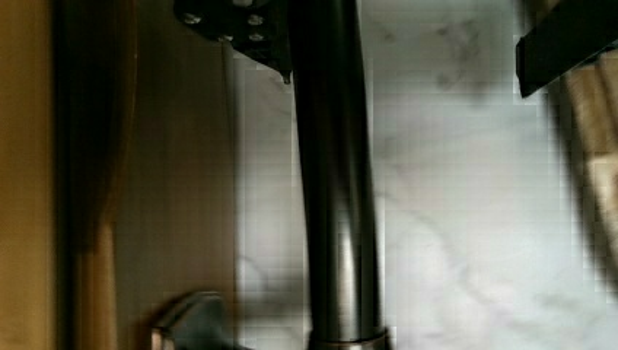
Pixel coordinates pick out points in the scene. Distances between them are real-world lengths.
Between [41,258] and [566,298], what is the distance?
199mm

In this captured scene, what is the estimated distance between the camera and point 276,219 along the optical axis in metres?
0.21

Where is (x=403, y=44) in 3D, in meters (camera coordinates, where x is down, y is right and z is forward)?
(-0.059, 0.041, 0.211)

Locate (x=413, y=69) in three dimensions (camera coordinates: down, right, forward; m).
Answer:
(-0.047, 0.045, 0.210)

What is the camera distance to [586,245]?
19.6cm

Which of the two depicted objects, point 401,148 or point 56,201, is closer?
point 56,201

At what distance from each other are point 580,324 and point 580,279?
19 millimetres

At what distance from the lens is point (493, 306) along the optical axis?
20.0 cm

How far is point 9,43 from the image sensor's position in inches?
3.60

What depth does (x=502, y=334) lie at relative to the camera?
0.20 metres

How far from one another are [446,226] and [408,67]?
75 millimetres

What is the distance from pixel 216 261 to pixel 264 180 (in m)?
0.05

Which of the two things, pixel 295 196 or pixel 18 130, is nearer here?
pixel 18 130

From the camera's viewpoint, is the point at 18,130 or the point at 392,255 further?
the point at 392,255

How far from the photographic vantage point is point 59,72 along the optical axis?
3.69 inches

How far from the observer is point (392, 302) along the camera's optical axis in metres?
0.20

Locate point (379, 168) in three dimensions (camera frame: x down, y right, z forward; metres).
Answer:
(-0.001, 0.030, 0.209)

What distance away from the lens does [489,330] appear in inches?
7.86

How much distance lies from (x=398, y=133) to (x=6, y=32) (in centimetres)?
15.6

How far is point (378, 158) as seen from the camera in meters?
0.21

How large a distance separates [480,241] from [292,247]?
8.5 cm
